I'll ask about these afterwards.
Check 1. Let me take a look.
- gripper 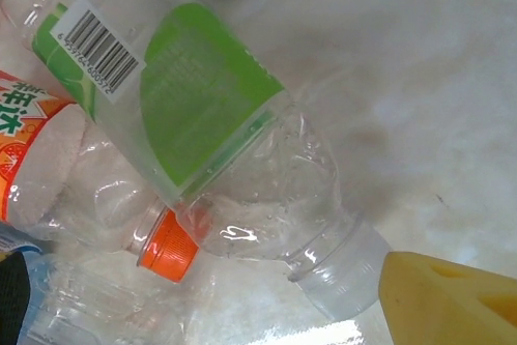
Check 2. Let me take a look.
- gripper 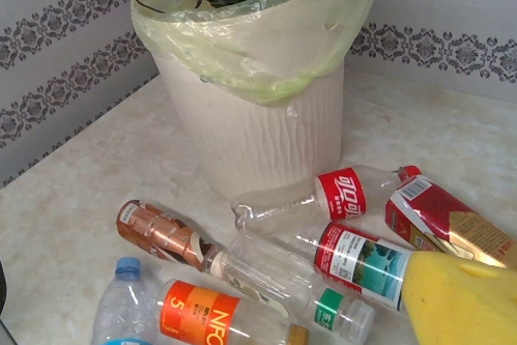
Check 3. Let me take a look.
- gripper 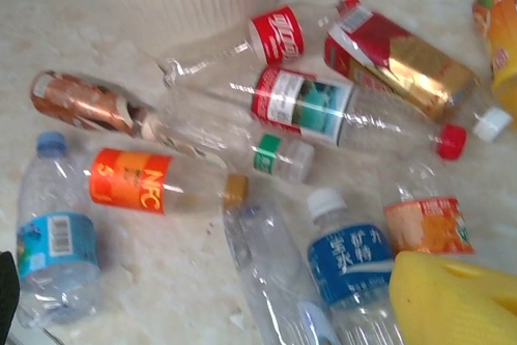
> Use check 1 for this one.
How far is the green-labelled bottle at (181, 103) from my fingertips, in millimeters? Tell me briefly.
About 49 mm from the green-labelled bottle at (181, 103).
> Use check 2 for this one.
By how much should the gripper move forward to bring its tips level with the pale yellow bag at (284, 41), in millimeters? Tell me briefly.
The pale yellow bag at (284, 41): 326 mm.
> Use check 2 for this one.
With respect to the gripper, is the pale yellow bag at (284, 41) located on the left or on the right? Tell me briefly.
The pale yellow bag at (284, 41)? right.
